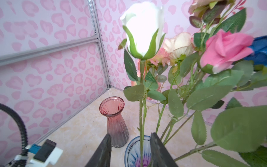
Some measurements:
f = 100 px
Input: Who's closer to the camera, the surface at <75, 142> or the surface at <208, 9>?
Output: The surface at <208, 9> is the nearer one.
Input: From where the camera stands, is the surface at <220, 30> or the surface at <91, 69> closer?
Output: The surface at <220, 30> is in front.
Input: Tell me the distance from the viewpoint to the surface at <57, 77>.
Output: It's about 57.9 cm away.
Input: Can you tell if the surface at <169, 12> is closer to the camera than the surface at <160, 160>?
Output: No.
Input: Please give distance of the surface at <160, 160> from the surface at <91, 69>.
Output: My estimate is 78.5 cm.
